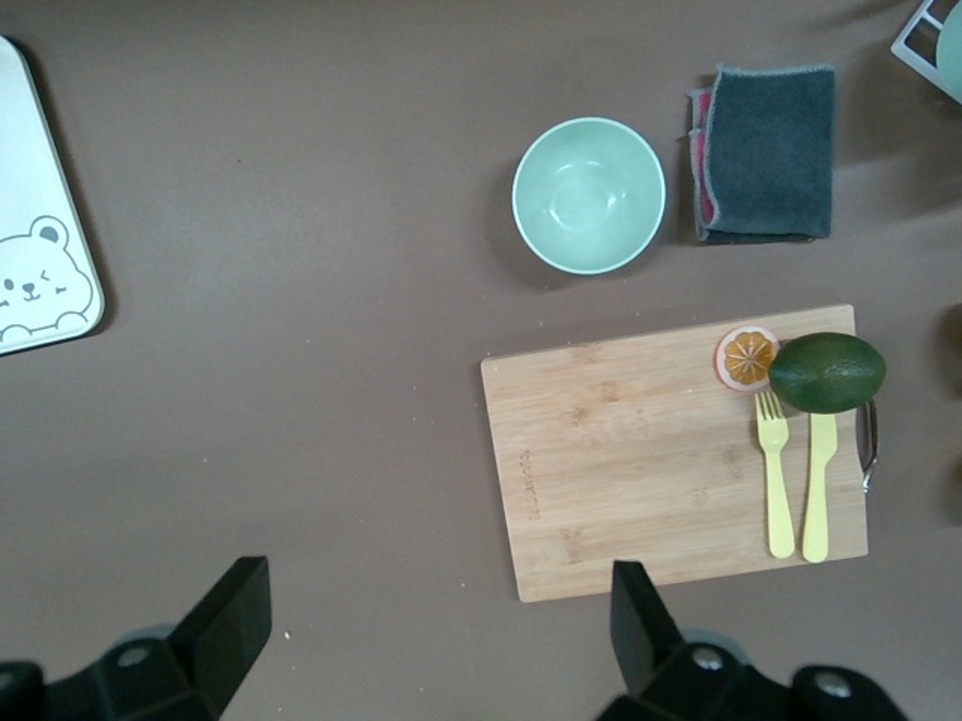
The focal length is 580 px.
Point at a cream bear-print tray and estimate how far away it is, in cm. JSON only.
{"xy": [51, 296], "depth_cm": 53.1}
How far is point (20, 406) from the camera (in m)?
0.555
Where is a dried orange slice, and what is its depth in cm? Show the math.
Pixel: (746, 352)
Opposite edges: (747, 326), (747, 389)
Apparent span = 389 - 326 = 63 px
Physical span ≈ 5.5 cm
Distance from the camera = focal length × physical span / apparent span = 580 × 5.5 / 63 = 50.6 cm
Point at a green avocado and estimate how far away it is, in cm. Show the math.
Pixel: (822, 371)
Opposite edges: (826, 332), (826, 413)
Apparent span = 413 - 332 = 81 px
Physical span ≈ 6.5 cm
Distance from the camera = focal length × physical span / apparent span = 580 × 6.5 / 81 = 46.5 cm
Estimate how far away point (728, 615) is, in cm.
56.2
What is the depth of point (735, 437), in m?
0.519
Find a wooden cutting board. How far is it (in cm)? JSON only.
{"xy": [629, 454], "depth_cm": 52.5}
